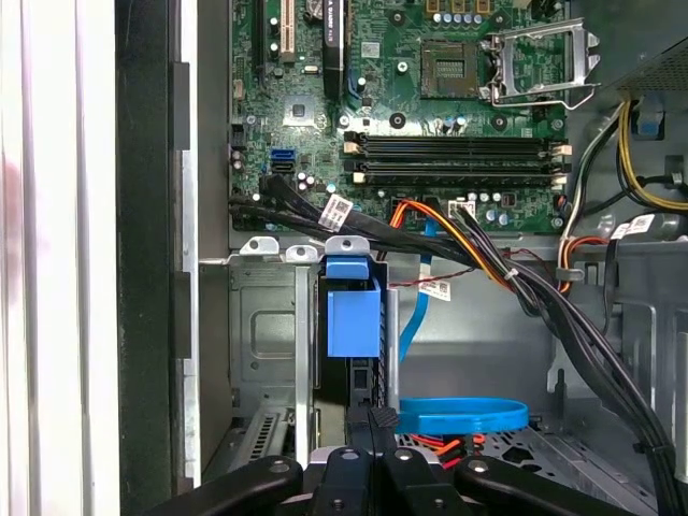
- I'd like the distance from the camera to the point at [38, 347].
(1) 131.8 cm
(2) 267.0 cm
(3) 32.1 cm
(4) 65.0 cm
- 3
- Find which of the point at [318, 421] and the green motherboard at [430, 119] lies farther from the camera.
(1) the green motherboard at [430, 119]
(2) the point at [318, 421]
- 1
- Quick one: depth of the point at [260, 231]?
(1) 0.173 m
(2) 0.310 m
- 2
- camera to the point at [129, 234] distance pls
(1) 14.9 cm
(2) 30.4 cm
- 1
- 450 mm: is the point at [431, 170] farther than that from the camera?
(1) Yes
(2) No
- 2
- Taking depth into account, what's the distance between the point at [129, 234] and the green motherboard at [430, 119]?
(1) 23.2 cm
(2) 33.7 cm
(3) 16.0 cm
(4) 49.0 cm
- 1
